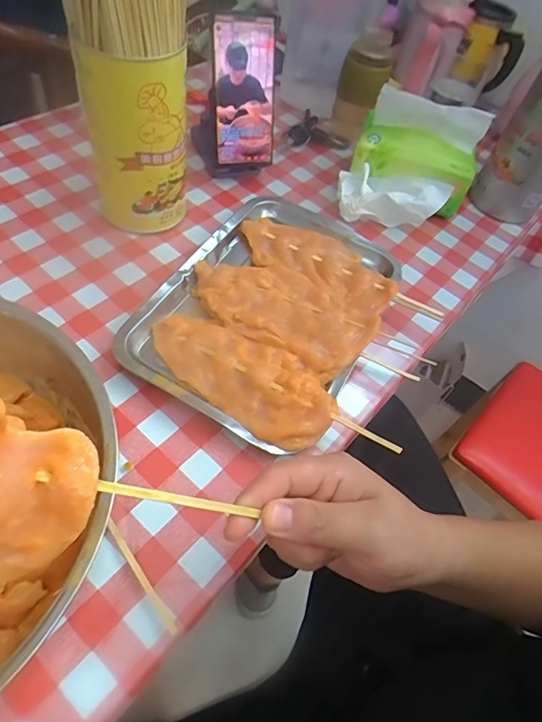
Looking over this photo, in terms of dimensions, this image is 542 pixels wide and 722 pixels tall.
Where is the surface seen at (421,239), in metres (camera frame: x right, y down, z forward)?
(0.180, -0.145, 0.551)

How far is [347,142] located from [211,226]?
0.843ft

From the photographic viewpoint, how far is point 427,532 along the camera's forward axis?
29.2cm

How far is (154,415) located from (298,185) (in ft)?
1.18

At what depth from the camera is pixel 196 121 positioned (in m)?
0.64

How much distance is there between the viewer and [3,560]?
0.670 feet

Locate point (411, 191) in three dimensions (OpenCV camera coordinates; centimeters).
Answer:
(16.1, -19.4, 52.6)

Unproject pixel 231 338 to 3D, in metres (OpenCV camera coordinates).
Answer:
(-0.037, -0.021, 0.431)

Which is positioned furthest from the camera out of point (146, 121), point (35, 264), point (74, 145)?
point (74, 145)

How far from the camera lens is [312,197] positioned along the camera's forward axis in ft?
1.92

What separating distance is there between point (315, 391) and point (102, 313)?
0.23 meters

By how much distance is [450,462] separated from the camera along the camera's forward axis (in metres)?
0.75

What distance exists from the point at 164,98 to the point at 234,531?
1.242 feet

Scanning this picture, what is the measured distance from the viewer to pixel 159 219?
1.680ft

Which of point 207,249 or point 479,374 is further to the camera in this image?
point 479,374

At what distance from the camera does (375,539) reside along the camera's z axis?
0.869 feet

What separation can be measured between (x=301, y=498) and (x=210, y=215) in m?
0.39

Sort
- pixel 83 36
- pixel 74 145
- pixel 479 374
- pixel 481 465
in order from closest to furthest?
pixel 83 36, pixel 74 145, pixel 481 465, pixel 479 374

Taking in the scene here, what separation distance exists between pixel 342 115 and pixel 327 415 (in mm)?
454

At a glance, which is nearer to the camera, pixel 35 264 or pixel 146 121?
pixel 146 121

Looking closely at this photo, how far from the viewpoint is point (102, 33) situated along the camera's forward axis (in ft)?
1.21

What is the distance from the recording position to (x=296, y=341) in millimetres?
427

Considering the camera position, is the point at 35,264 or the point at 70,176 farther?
the point at 70,176
